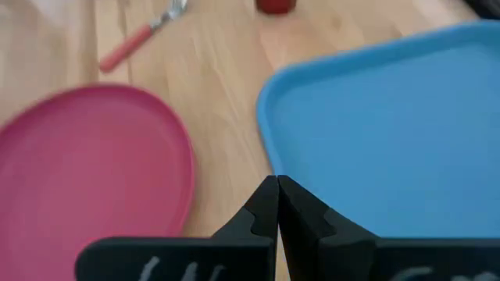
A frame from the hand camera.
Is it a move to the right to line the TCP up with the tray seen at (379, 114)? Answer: yes
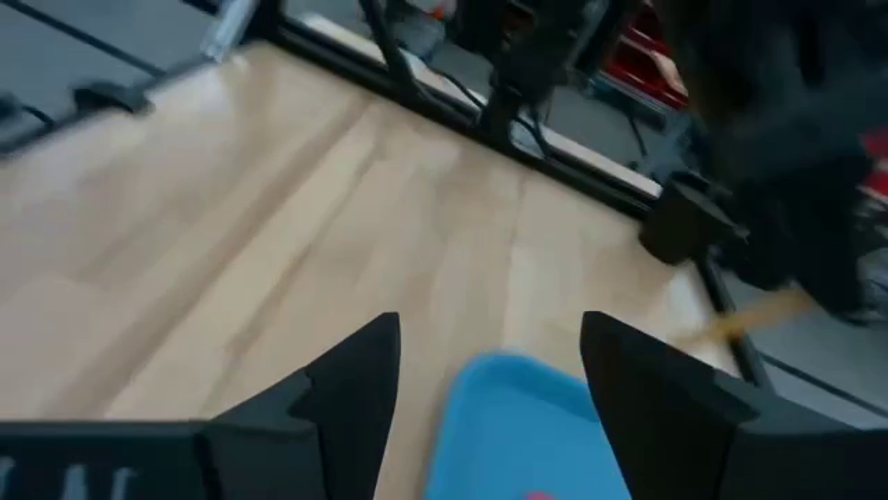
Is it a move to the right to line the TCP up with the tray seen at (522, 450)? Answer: yes
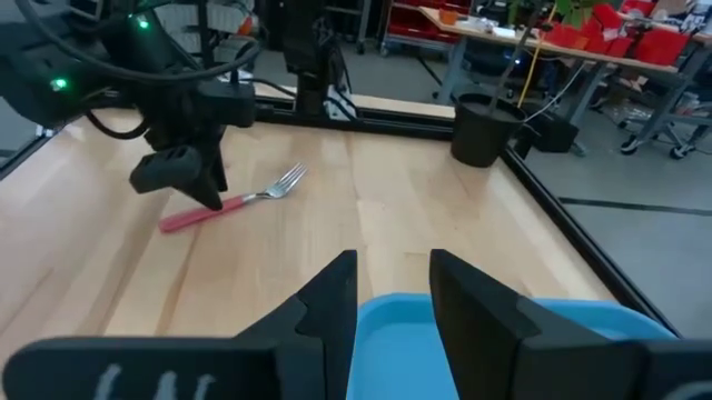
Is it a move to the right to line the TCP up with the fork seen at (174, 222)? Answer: no
